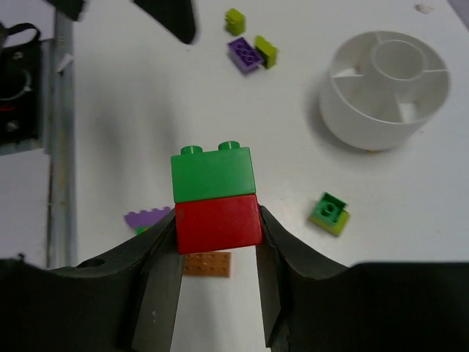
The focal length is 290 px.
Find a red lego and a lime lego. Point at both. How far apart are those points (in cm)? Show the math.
Red lego: at (218, 220), depth ≈ 10.7 cm
Lime lego: at (234, 20), depth ≈ 49.4 cm
Gap across the image ≈ 29.3 cm
Depth gap = 49.4 - 10.7 = 38.7 cm
Straight-line distance = √(gap across the image² + depth gap²) = √(29.3² + 38.7²) = 48.5 cm
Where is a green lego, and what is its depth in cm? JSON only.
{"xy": [214, 173], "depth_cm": 11.1}
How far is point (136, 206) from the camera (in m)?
0.41
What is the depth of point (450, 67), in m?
0.47
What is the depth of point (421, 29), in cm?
50.6
